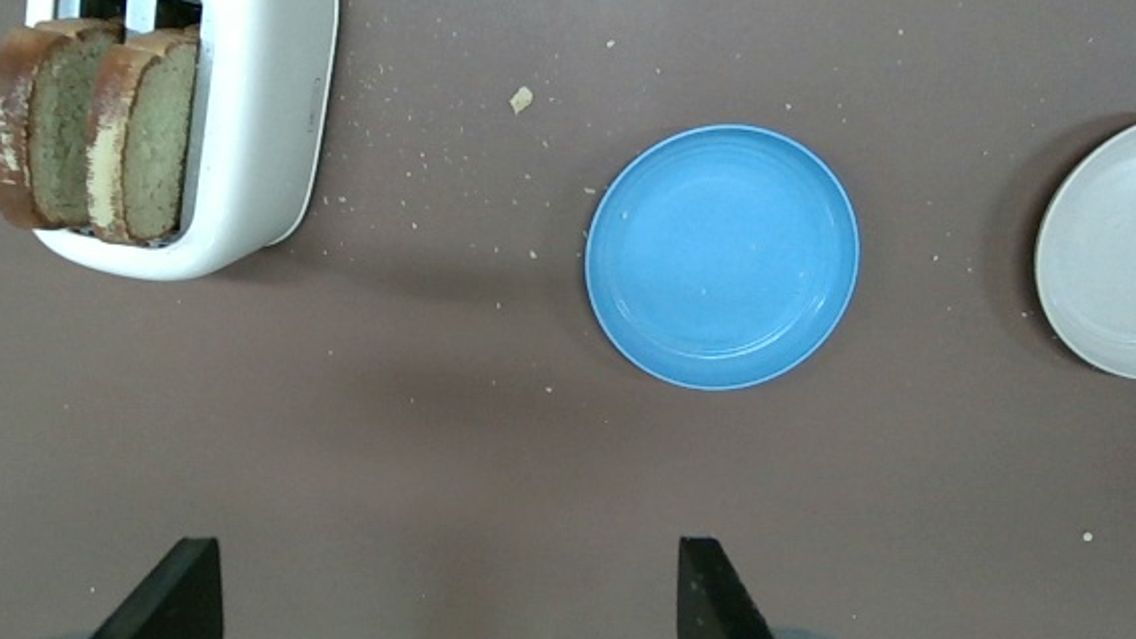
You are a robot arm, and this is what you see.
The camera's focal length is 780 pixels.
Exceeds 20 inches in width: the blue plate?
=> no
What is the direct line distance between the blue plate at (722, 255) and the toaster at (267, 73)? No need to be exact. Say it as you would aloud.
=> fourteen inches
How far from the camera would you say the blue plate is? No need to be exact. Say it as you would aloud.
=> twenty-three inches
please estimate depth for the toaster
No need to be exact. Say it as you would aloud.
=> seventeen inches
